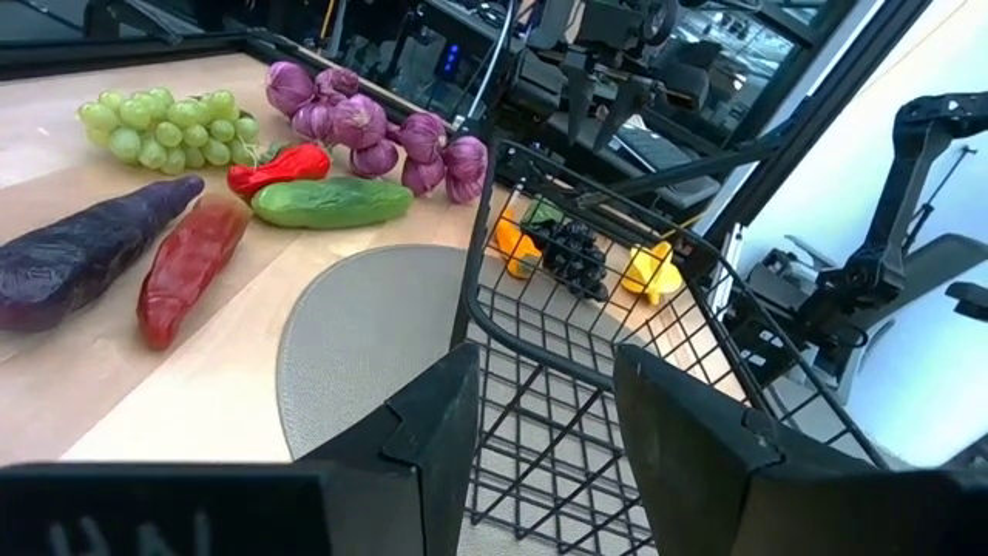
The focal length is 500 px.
[INFO] TCP correction for the basket near column 553, row 491: Right: 2.4 centimetres and down: 17.9 centimetres
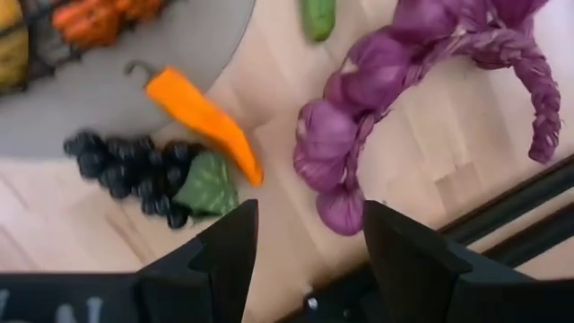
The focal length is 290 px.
[INFO] TCP correction for the cucumber near column 324, row 22: Right: 2.0 centimetres and up: 7.8 centimetres
